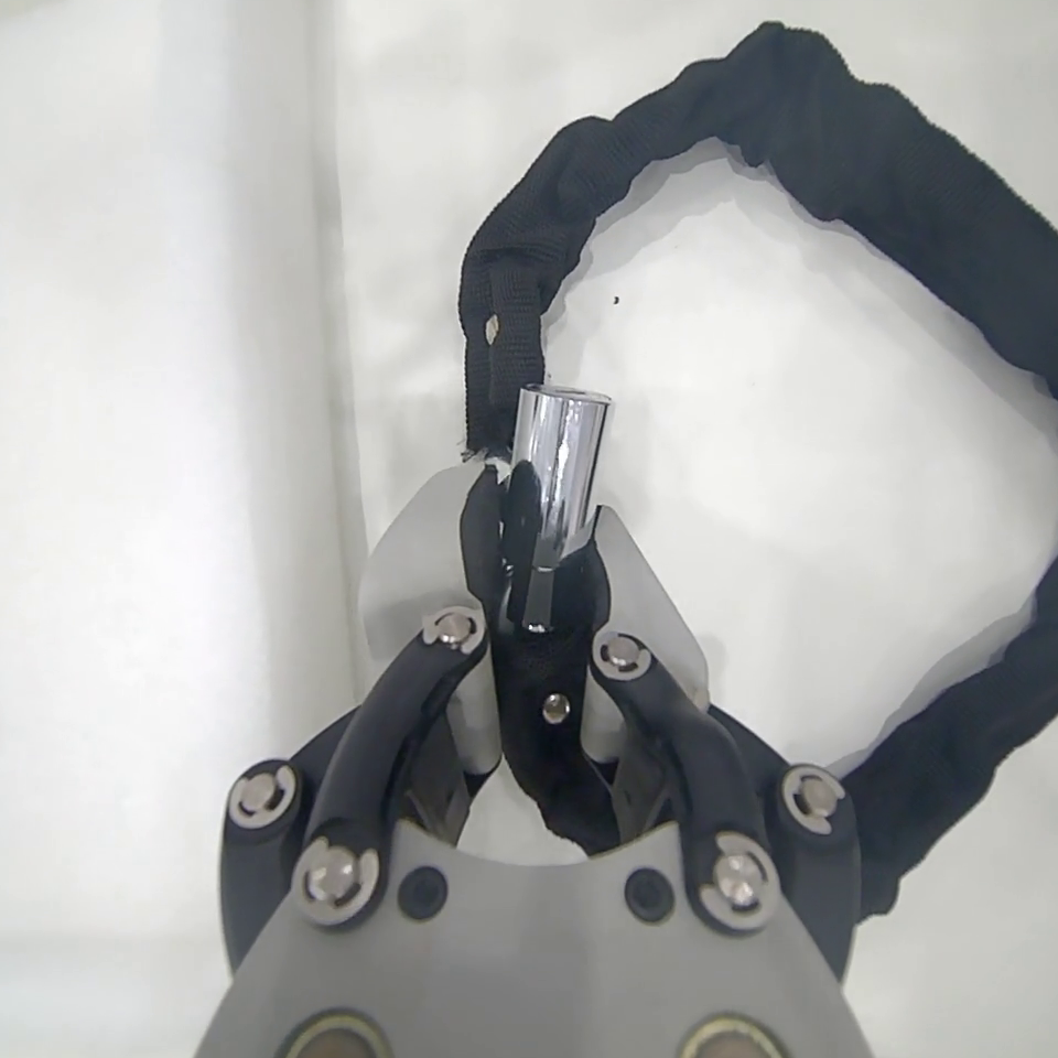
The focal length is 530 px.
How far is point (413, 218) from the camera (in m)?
0.14
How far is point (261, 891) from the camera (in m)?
0.06
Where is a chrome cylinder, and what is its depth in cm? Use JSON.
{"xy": [560, 425], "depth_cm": 10.5}
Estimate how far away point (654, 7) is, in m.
0.15
